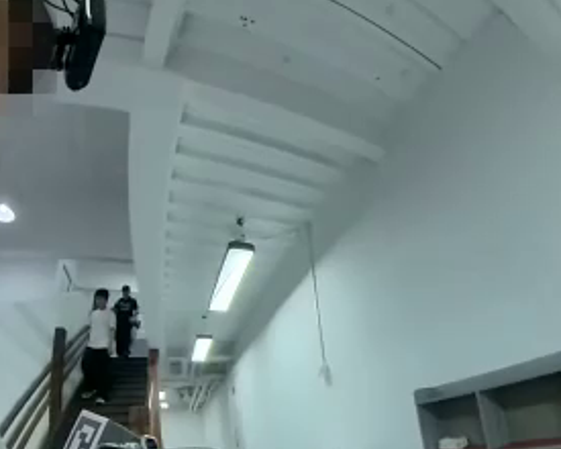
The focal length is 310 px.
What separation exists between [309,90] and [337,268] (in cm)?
106.9

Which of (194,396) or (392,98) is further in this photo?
(194,396)

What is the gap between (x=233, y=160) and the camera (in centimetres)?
222.2

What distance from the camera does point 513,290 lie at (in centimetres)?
82.7

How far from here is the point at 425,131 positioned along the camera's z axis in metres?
1.530

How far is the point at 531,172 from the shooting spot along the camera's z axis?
0.885 meters

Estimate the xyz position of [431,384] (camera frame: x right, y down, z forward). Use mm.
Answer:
(601, 648, 1056)

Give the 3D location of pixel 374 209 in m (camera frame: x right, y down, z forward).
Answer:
(0.524, -0.104, 1.793)

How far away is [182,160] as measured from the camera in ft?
7.184

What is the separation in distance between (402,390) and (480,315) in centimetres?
56.7

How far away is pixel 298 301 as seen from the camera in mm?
2589

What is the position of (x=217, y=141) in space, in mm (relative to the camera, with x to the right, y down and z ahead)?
(-394, -508, 2098)

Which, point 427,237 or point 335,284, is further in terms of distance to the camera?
point 335,284

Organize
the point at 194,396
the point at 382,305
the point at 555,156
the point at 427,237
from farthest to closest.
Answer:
the point at 194,396, the point at 382,305, the point at 427,237, the point at 555,156

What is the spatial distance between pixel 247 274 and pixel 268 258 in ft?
1.216

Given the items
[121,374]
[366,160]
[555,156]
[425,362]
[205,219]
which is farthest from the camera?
[121,374]

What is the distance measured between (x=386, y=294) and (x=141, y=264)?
207.7 centimetres

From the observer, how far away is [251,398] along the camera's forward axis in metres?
3.605

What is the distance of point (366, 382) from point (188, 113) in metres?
1.817

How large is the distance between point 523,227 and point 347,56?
4.025 feet

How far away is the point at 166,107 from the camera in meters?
1.623

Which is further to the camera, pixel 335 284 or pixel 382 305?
pixel 335 284

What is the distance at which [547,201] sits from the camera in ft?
2.614
